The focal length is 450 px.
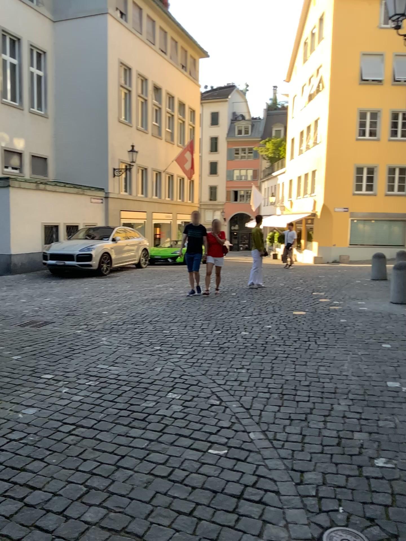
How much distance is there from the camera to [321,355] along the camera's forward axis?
175 inches

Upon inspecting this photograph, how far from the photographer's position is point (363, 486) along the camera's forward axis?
2.23 m

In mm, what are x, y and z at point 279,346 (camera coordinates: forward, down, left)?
(4793, 877, -822)

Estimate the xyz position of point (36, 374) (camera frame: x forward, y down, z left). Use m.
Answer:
(3.88, 0.95, 1.44)

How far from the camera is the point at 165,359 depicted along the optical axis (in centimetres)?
441

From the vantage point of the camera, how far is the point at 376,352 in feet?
14.6

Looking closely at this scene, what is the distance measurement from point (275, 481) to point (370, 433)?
2.75 ft

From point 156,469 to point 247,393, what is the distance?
1.31 m

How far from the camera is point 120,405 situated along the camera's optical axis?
3215 mm

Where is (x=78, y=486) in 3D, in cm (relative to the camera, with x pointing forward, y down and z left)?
(219, 108, 60)

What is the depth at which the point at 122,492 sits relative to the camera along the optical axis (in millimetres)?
2145

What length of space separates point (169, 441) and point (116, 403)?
715 mm

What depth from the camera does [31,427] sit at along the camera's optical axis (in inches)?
111

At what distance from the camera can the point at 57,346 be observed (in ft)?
15.8

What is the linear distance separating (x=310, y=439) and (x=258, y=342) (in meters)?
2.25

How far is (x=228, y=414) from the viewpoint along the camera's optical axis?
3119 mm
